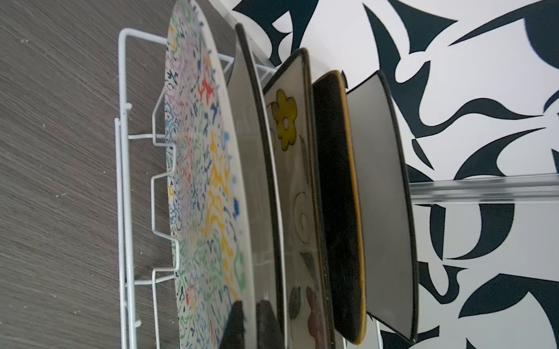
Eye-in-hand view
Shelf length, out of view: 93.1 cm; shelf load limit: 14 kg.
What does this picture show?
It shows several plates of different designs standing in a wire rack, next to a surface with a bold black and white pattern.
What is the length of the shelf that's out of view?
The shelf is 93.1 cm long.
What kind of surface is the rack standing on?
A grey-brown, wood-grain surface
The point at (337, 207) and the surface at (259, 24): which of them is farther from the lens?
the surface at (259, 24)
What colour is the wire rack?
The wire rack is white.
